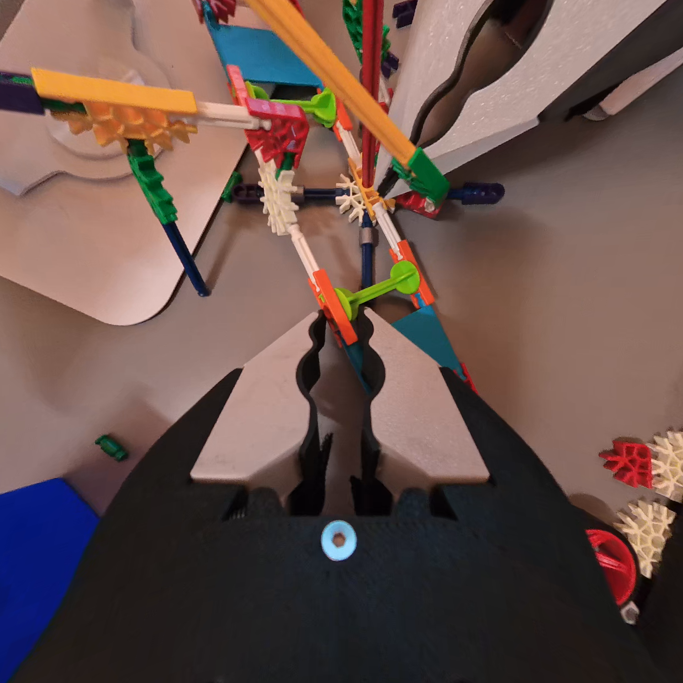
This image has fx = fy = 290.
Q: From this vantage point, how far off is the spot at (493, 380)? Use a full sentence.
A: The photo places the spot at (493, 380) at a depth of 16.8 cm.
Q: Let me know the depth of the spot at (280, 445). Use a full sentence.
A: The spot at (280, 445) appears at a camera distance of 6.9 cm.
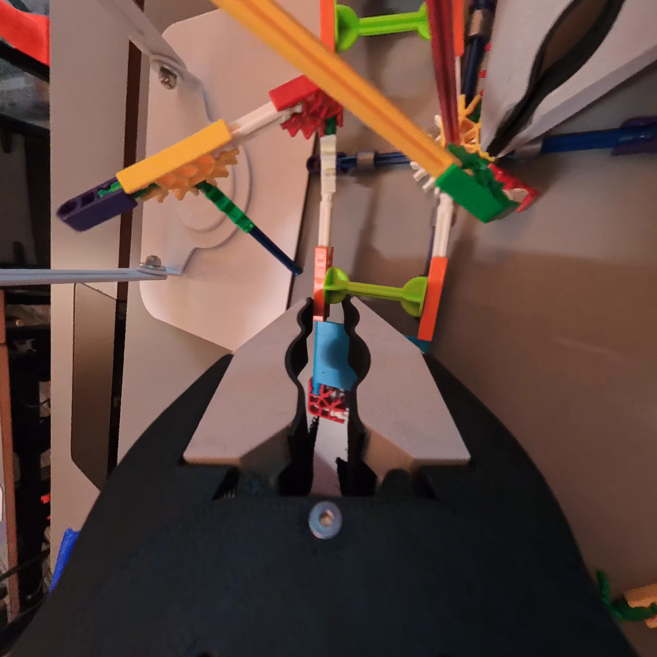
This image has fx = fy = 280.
Q: From this vantage point, how far off is the spot at (24, 208)? Use a full sentence.
A: The photo places the spot at (24, 208) at a depth of 88.3 cm.
Q: Let me know the depth of the spot at (279, 573). Use a full sentence.
A: The spot at (279, 573) appears at a camera distance of 4.3 cm.
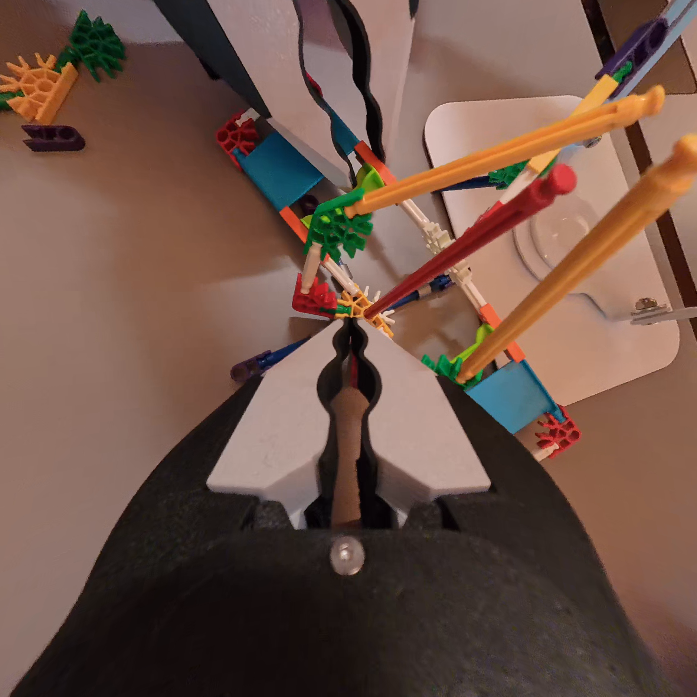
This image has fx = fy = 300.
Q: From this vantage point, how far off is the spot at (78, 562)? Use a full sentence.
A: The photo places the spot at (78, 562) at a depth of 13.8 cm.
Q: Let me know the depth of the spot at (604, 272). Use a full sentence.
A: The spot at (604, 272) appears at a camera distance of 22.0 cm.
